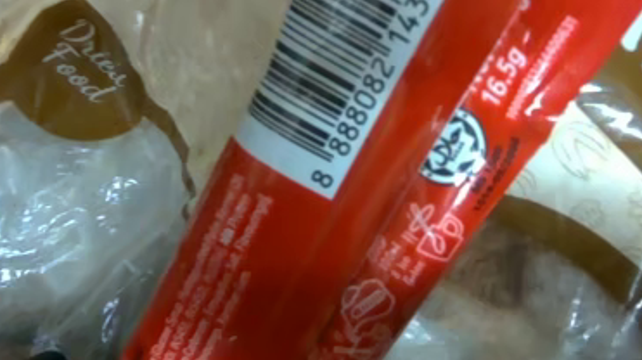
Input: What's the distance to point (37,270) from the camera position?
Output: Somewhere near 8.8 cm.
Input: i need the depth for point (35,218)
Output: Roughly 8.8 cm.
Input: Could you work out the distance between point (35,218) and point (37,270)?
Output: About 0.8 cm, straight-line.
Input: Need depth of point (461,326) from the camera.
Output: The depth is 8.3 cm.
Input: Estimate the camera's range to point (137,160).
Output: Roughly 8.7 cm from the viewpoint.
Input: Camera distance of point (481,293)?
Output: That's 8.3 cm.
